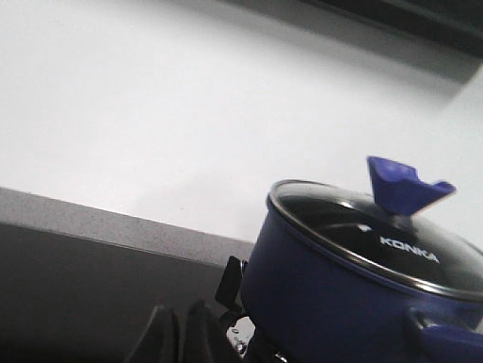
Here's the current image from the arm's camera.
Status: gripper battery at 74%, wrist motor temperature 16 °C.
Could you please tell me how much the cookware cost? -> I'm afraid I can't tell its price from the photo.
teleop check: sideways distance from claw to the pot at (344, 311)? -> That's 10 centimetres to the right.
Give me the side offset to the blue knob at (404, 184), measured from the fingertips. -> 15 centimetres to the right or so.
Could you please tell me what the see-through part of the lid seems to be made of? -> It seems to be made of dark, see-through glass.
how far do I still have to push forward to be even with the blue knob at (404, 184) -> 20 centimetres.
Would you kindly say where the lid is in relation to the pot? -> On top of the pot.
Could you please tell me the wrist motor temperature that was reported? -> 16 °C
